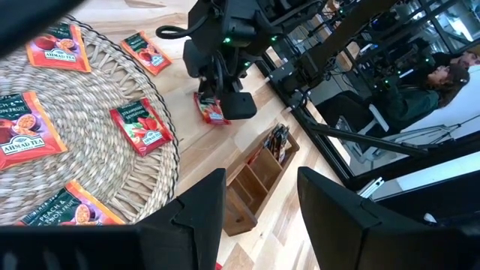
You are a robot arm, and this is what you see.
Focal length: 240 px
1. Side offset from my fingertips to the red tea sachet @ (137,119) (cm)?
Roughly 15.7 cm left.
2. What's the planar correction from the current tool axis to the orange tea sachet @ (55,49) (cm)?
The alignment correction needed for the orange tea sachet @ (55,49) in the tool frame is 24.7 cm left and 5.7 cm up.
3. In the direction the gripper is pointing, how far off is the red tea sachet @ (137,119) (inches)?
About 9.1 in along the axis.
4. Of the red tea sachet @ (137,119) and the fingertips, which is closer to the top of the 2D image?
The red tea sachet @ (137,119) is closer to the top edge than the fingertips.
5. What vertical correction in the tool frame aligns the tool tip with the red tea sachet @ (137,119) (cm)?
The up/down move of the end effector in its own frame that lines it up with the red tea sachet @ (137,119) is 3.8 cm down.
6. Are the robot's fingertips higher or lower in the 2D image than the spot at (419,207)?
The robot's fingertips are higher in the 2D image.
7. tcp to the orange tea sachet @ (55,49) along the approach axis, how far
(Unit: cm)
The orange tea sachet @ (55,49) is 22.8 cm ahead.
